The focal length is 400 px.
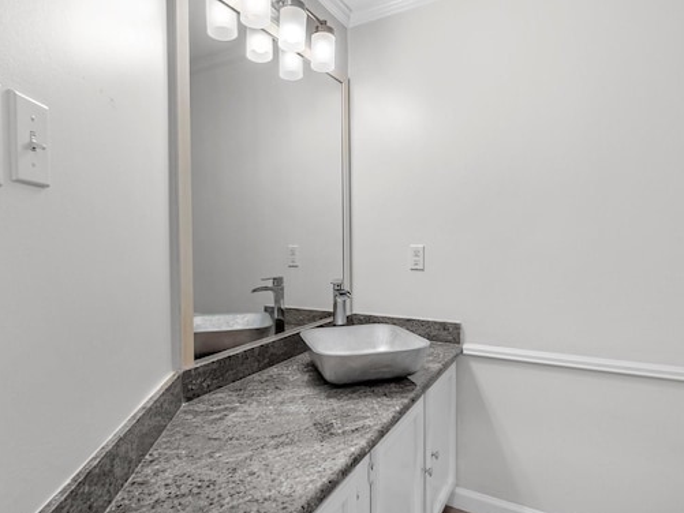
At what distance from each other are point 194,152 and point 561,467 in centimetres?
183

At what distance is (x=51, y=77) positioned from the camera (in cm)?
62

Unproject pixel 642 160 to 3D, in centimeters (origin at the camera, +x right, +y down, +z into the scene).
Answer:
(111, -36, 147)

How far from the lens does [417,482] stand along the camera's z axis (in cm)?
141

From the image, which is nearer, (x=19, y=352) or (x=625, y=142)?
(x=19, y=352)

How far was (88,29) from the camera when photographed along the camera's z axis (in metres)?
0.72

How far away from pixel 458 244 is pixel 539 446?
902 mm

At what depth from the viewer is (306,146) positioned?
1.83 metres

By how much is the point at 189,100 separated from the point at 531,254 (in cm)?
141

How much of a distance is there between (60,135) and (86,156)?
0.08 metres

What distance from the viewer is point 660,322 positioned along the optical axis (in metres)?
1.48

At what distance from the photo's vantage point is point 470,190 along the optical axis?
5.84 ft

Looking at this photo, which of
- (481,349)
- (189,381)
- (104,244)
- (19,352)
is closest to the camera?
(19,352)

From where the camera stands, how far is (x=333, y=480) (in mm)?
824

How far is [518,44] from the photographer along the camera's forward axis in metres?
1.65

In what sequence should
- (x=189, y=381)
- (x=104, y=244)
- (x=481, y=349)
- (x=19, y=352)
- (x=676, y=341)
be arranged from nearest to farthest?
(x=19, y=352) < (x=104, y=244) < (x=189, y=381) < (x=676, y=341) < (x=481, y=349)

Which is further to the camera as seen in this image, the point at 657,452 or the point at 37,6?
the point at 657,452

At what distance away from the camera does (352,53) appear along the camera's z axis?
2.03 m

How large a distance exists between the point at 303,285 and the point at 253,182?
0.52 meters

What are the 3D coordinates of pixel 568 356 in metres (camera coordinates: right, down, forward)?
(0.91, 0.40, 1.62)

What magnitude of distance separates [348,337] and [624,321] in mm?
1069

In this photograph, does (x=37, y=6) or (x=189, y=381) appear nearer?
(x=37, y=6)

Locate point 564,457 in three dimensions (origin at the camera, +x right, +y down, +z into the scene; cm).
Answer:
(90, 81, 166)
